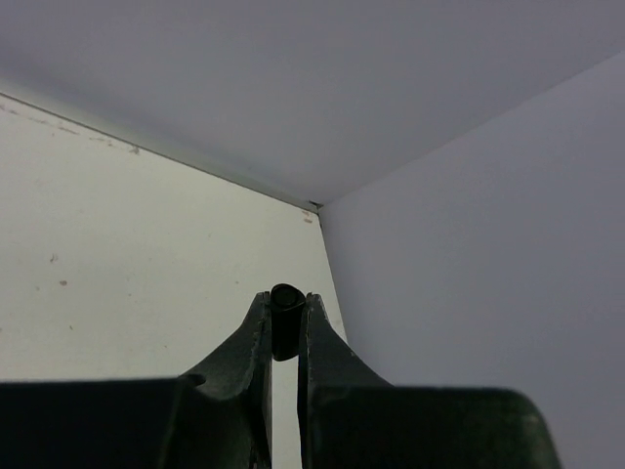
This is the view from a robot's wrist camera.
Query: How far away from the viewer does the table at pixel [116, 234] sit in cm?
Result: ~45.7 cm.
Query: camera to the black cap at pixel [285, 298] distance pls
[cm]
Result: ~13.2 cm.
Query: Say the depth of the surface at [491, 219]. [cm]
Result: ~73.1 cm.
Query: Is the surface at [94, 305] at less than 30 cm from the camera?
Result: No.
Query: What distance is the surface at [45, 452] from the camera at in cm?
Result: ~2.9 cm.
